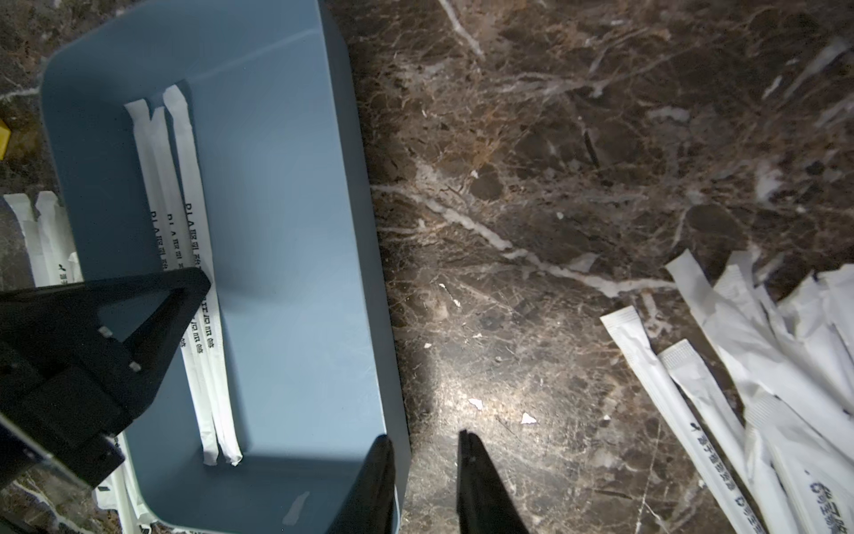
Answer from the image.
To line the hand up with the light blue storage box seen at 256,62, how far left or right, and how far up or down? 99 mm left, 113 mm up.
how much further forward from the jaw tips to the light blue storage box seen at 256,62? 145 mm.
